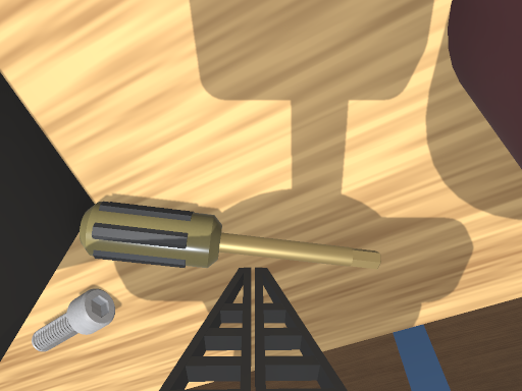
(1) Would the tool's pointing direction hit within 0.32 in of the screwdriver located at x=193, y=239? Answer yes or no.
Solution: No
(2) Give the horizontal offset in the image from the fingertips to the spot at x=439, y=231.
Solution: The off-center distance of the spot at x=439, y=231 from the gripper centerline is 2.6 in right.
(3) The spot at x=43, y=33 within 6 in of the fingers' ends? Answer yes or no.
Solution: Yes
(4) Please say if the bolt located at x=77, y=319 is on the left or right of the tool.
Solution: To center on the bolt located at x=77, y=319, the arm must translate left.
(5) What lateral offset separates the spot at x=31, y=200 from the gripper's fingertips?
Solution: The side-to-side move that centers the gripper on the spot at x=31, y=200 is 2.3 in left.
